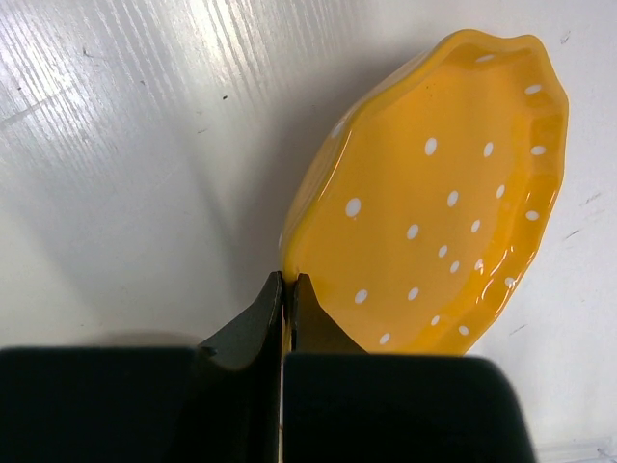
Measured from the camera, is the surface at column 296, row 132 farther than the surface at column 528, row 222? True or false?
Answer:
False
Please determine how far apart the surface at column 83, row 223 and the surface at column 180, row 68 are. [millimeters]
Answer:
79
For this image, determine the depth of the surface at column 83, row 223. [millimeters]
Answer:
165
